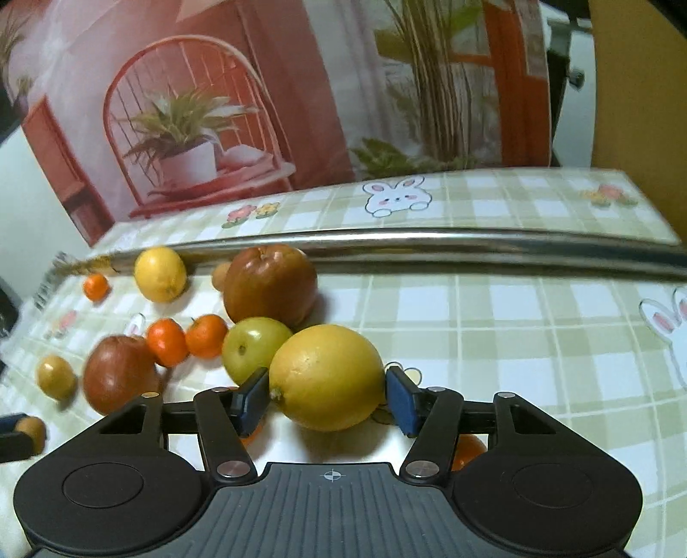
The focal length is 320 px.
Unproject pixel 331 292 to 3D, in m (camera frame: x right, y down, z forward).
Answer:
(0.001, -0.006, 0.249)

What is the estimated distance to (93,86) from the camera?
17.07 inches

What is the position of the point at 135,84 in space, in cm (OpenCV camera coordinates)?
(-39.0, -43.4, 44.7)

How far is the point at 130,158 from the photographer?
0.58 meters

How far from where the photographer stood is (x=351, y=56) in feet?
1.33

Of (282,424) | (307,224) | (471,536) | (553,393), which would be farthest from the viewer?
(307,224)

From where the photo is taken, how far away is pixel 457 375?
17.2 cm

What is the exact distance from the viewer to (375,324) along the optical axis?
21.6cm

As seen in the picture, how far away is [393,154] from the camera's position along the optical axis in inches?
20.86

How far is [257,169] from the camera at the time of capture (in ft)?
1.94

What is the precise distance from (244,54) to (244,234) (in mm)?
351

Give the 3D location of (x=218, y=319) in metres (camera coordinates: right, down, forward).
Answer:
(-0.082, 0.014, 0.228)

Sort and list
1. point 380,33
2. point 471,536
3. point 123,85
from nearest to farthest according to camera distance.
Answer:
1. point 471,536
2. point 380,33
3. point 123,85

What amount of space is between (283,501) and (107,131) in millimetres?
804

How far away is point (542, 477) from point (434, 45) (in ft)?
1.81

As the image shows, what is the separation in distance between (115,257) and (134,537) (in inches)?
17.46

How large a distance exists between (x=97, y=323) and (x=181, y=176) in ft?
1.39

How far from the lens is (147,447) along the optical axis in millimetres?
58

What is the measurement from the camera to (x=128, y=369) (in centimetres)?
18.2

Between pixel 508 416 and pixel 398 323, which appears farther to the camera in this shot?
pixel 398 323

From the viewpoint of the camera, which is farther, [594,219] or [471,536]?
[594,219]

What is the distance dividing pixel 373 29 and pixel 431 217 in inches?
13.98

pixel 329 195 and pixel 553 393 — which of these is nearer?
pixel 553 393
